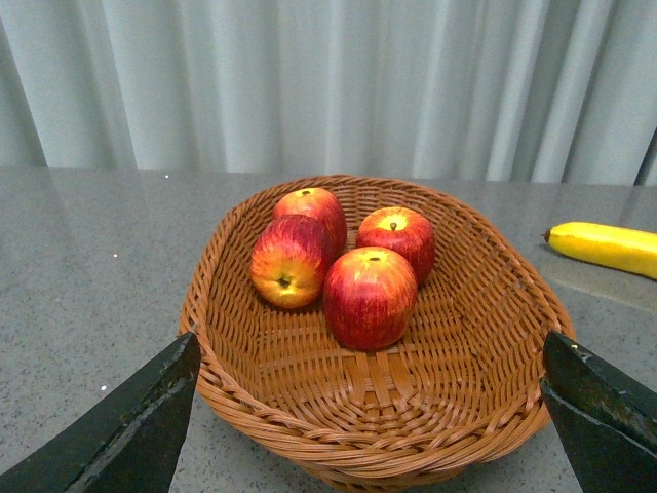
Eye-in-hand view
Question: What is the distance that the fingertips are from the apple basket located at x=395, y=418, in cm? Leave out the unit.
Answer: 16.8

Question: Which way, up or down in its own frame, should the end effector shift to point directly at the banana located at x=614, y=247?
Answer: down

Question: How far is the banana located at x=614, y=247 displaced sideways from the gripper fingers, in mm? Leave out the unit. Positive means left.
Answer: -284

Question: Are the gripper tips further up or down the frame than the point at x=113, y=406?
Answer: up

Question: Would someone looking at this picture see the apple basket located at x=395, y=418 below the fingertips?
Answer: yes

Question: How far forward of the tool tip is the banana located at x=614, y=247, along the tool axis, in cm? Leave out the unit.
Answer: 28.4

